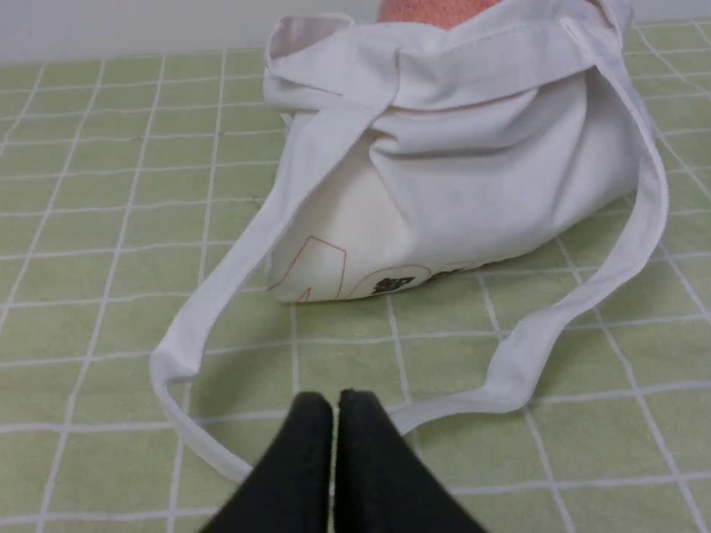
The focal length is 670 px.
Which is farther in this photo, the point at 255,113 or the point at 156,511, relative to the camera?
the point at 255,113

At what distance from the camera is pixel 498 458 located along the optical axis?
10.33 inches

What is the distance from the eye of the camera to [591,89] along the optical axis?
302 millimetres

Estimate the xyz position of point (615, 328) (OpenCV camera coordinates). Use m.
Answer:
(0.119, 0.029, 0.316)

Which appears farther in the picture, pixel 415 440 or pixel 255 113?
pixel 255 113

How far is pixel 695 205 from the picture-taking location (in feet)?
1.281

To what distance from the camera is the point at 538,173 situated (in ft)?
0.975

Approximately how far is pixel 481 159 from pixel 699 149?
218 mm

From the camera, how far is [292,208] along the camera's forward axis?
0.854 feet

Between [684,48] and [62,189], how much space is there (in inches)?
18.80

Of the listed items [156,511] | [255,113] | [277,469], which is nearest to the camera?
[277,469]

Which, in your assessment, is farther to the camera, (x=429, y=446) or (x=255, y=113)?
(x=255, y=113)

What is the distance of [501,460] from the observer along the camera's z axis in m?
0.262

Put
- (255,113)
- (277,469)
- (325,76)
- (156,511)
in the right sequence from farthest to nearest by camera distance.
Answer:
(255,113)
(325,76)
(156,511)
(277,469)

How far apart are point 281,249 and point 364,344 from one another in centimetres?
6.2

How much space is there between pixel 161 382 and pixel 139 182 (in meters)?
0.190

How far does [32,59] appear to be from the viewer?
1.710 ft

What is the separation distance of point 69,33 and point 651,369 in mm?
470

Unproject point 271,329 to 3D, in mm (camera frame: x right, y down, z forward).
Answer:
(-39, 29, 310)

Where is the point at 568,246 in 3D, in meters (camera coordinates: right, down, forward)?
(0.111, -0.011, 0.359)

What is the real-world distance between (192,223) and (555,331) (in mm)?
203

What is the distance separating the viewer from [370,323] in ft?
1.033

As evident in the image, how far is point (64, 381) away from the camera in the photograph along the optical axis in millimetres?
285
